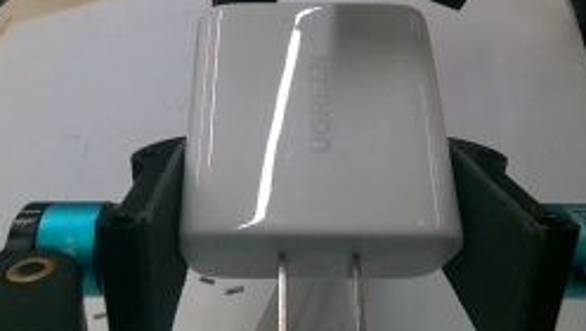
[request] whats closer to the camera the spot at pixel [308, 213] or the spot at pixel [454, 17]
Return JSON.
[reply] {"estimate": "spot at pixel [308, 213]"}
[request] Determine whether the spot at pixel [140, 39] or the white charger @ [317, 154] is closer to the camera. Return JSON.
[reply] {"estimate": "white charger @ [317, 154]"}
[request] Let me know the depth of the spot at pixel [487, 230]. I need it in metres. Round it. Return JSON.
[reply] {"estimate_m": 0.07}
